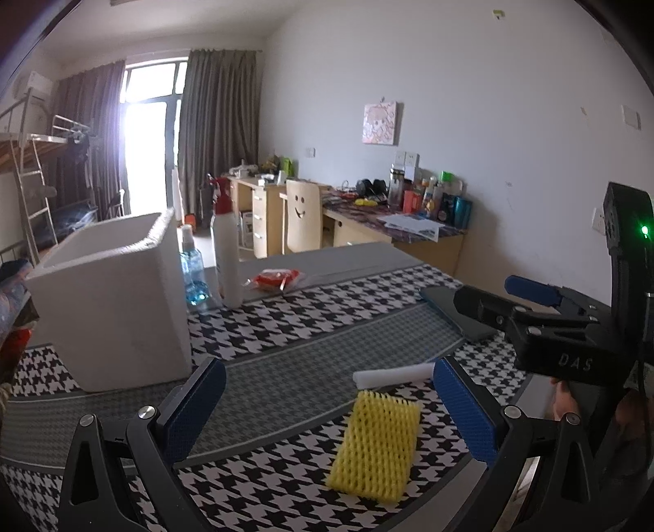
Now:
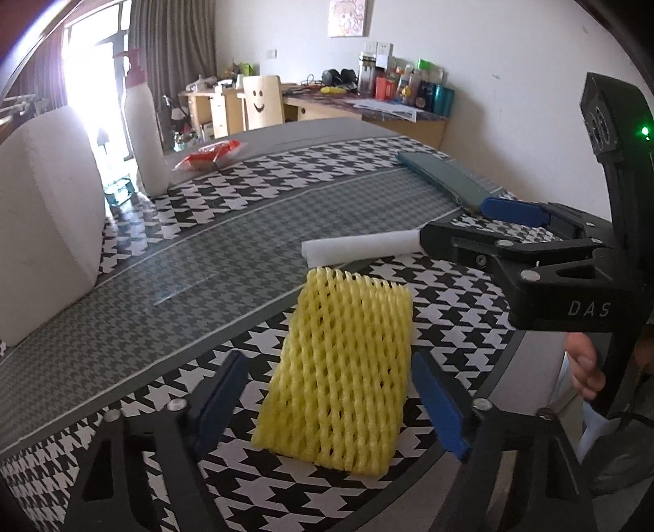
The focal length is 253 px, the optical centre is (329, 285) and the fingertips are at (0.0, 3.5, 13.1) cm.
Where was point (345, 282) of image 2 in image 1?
[381, 400]
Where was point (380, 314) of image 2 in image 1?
[400, 419]
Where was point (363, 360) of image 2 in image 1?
[390, 444]
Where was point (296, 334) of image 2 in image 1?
[352, 429]
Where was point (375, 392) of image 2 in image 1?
[395, 460]
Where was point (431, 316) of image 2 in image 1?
[431, 420]
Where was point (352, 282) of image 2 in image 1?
[385, 400]
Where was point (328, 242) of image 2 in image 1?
[370, 373]
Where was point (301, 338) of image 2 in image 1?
[355, 430]
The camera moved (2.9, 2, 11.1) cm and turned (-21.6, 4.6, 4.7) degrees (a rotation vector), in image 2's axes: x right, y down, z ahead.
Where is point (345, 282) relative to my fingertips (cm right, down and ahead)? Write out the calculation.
Match in image 1: (381, 400)
Lens distortion: too large to triangulate
Depth ≈ 15.3 cm
Right of the camera = (x - centre x) · depth / focal length = (345 - 329) · 15.3 / 253 = 1.0 cm
Down from the camera = (y - centre y) · depth / focal length = (282 - 285) · 15.3 / 253 = -0.2 cm
Offset = (right, down, depth) - fingertips = (1.0, -0.2, 15.3) - (0.0, 3.5, 13.1) = (1.0, -3.7, 2.2) cm
Between the fingers? no
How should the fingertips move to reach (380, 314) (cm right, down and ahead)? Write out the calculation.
Match in image 1: (400, 419)
Lens distortion: too large to triangulate
Depth ≈ 13.9 cm
Right of the camera = (x - centre x) · depth / focal length = (380 - 329) · 13.9 / 253 = 2.8 cm
Down from the camera = (y - centre y) · depth / focal length = (314 - 285) · 13.9 / 253 = 1.6 cm
Offset = (right, down, depth) - fingertips = (2.8, 1.6, 13.9) - (0.0, 3.5, 13.1) = (2.8, -1.9, 0.8) cm
Between the fingers? maybe
